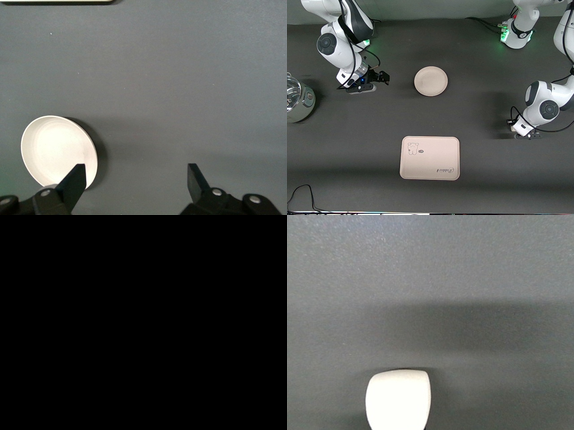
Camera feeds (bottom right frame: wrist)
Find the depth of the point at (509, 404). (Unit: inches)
6.5
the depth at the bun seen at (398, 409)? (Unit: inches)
5.0
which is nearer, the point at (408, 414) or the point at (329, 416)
point at (408, 414)
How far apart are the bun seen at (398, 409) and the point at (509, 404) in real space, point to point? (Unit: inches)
3.0
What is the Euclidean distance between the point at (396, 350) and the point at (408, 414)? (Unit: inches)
1.7
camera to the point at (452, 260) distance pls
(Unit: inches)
5.8
